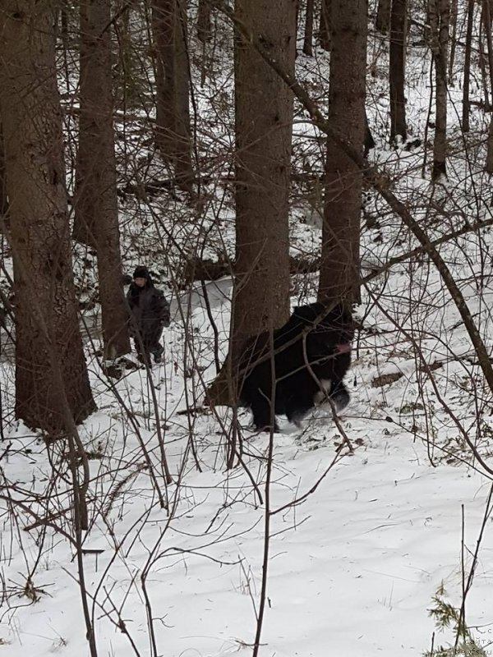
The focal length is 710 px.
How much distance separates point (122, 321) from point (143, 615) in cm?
817

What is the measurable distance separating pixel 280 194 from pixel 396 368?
2639 millimetres

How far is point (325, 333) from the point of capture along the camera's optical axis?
20.6 ft

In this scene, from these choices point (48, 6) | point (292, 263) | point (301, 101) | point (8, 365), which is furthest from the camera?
point (292, 263)

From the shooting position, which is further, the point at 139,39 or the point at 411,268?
the point at 139,39

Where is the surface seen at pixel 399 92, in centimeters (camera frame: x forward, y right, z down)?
(2005, 435, -670)

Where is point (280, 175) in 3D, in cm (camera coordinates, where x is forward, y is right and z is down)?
(704, 34, -153)

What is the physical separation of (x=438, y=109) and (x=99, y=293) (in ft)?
26.6

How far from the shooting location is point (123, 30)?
29.5 ft

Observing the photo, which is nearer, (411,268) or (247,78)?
(411,268)

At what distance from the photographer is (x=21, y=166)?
6.63m

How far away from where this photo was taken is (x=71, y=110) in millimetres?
6188

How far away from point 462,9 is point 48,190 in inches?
972

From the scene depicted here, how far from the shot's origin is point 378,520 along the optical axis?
13.2ft

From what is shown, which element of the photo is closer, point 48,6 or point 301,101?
point 301,101

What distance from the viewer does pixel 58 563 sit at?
12.7ft

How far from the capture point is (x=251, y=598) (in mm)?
3006

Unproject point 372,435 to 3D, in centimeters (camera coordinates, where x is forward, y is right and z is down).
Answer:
(597, 107, 91)

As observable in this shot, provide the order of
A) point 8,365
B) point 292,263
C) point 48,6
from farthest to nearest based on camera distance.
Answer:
point 292,263 > point 8,365 > point 48,6

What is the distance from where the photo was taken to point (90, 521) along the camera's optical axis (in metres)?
4.35

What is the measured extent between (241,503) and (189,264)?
71.6 inches

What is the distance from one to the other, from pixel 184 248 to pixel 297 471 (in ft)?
6.04

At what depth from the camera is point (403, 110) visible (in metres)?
20.5
